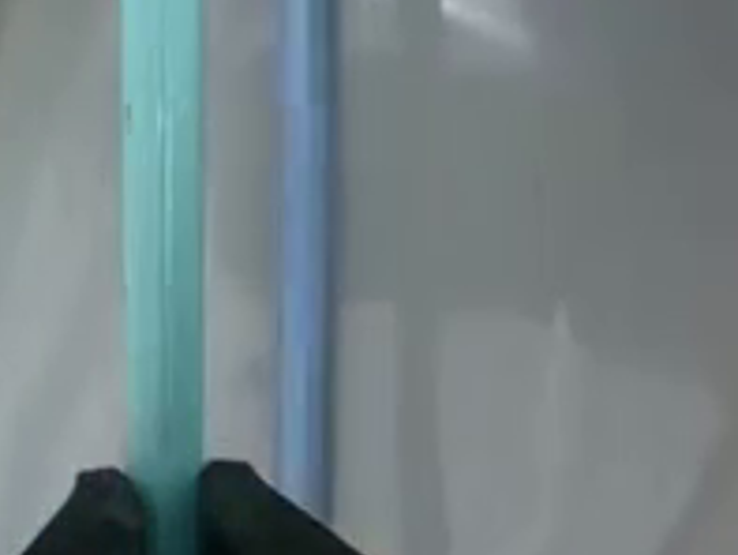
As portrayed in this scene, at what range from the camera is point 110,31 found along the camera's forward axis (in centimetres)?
18.7

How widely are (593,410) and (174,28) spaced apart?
10.9 centimetres

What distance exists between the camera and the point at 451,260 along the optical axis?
0.187 metres

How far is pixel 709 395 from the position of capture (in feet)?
0.610

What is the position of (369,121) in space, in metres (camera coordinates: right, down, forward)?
(-0.001, -0.023, 0.185)

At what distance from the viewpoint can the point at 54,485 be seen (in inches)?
7.95

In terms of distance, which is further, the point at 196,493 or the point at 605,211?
the point at 605,211

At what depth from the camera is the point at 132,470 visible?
10.1cm

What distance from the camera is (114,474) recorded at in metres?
0.104

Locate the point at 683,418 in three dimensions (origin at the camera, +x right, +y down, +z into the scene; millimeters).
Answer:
(42, 20, 187)

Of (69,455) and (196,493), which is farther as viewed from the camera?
(69,455)

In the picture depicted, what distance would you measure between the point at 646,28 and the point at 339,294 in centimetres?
5.5

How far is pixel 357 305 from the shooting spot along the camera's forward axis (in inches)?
7.49

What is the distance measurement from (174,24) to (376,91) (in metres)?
0.087

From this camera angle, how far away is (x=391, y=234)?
0.187 metres

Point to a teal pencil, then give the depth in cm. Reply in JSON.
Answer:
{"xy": [155, 73], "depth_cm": 9.8}

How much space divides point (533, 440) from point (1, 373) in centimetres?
8.6
